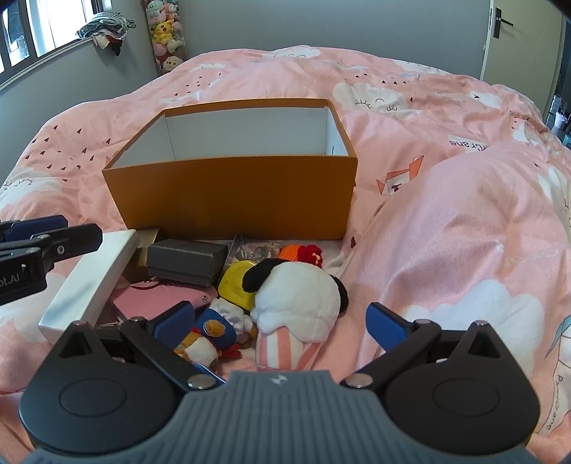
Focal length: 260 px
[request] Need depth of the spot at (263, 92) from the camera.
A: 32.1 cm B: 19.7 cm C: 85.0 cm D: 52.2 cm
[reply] D
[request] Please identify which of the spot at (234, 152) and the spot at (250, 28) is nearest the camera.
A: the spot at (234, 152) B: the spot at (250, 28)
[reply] A
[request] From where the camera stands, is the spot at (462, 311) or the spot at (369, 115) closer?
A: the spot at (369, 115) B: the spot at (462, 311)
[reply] B
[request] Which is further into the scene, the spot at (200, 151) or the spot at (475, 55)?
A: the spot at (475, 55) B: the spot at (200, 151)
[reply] A
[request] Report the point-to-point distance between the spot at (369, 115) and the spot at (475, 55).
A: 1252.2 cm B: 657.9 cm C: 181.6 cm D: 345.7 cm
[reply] C
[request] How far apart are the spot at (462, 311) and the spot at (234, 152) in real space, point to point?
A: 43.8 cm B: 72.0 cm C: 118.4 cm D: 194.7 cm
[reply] A
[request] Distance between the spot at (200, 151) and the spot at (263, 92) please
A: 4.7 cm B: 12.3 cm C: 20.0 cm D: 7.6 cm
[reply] C
